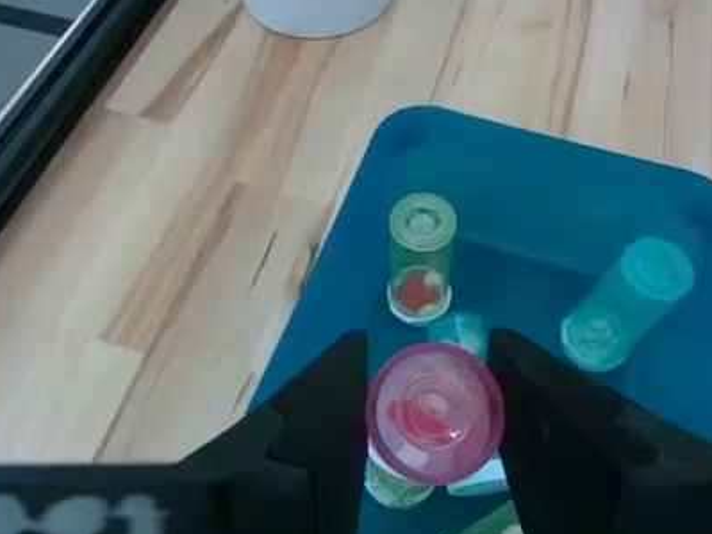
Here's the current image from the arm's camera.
Question: Give me the range from the camera to the pink bottle.
Answer: About 9.3 centimeters.

